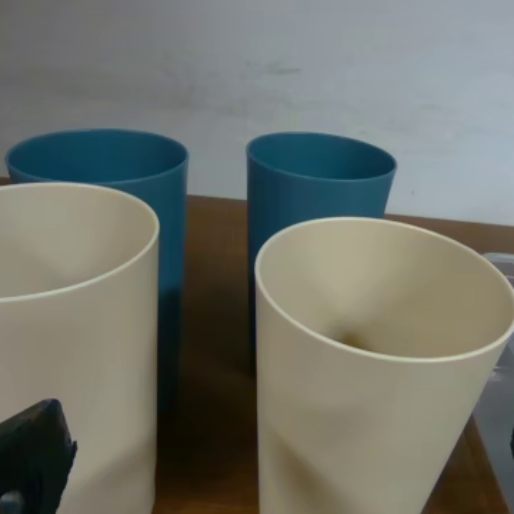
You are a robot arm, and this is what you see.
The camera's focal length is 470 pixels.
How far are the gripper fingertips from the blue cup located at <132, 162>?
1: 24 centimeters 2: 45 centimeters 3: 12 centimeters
1
